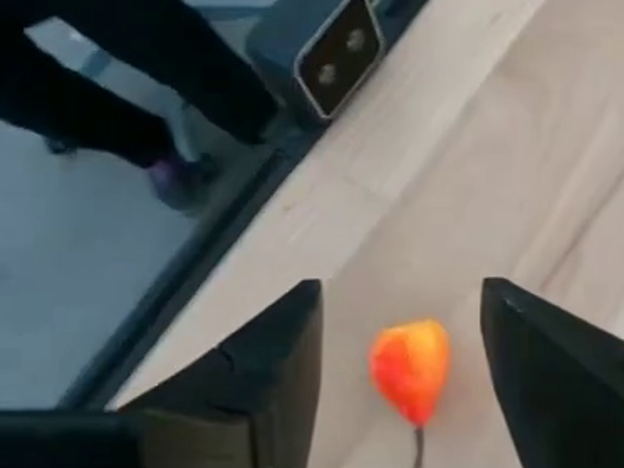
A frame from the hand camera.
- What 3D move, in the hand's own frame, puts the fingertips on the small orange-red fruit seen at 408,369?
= Right: 1.0cm, down: 6.1cm, forward: 5.7cm.
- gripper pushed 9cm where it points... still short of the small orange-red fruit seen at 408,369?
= No.
